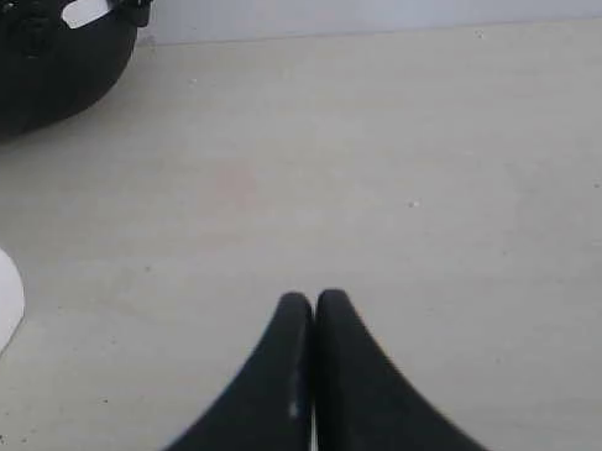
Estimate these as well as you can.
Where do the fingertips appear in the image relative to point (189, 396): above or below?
above

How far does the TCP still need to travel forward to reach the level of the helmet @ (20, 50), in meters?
0.326

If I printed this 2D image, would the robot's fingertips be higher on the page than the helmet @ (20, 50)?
no

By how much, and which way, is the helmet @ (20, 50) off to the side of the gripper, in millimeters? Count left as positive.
198

